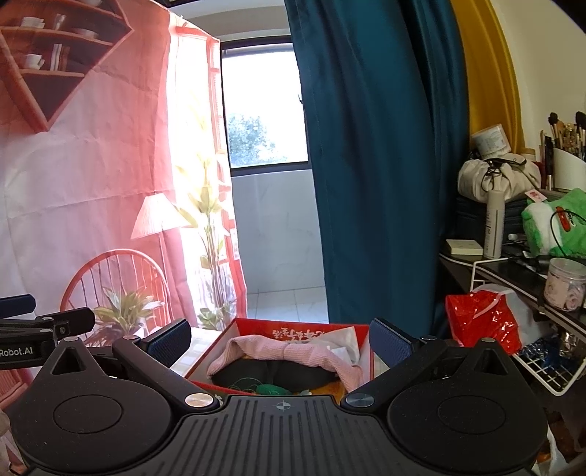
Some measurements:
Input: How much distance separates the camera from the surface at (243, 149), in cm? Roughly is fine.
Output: 220
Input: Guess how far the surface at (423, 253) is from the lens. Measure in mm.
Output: 554
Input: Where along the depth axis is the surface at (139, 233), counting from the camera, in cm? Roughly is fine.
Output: 73
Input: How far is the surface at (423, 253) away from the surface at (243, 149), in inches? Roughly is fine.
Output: 78
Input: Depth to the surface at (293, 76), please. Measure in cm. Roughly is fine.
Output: 201
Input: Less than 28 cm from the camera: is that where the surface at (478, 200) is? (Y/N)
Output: N.
